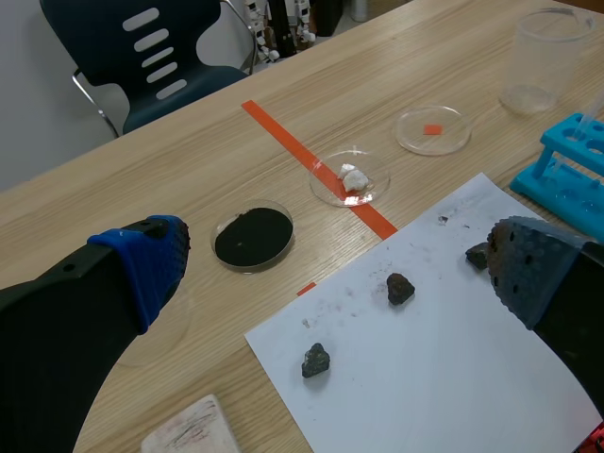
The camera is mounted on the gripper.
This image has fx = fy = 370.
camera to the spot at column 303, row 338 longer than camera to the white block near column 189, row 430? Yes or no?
yes
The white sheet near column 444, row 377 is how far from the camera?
roughly 28.6 cm
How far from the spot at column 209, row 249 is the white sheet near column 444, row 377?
roughly 25.4 cm
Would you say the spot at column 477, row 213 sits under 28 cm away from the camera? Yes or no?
no
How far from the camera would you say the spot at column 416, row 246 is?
roughly 36.1 cm
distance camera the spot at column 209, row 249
roughly 39.5 cm
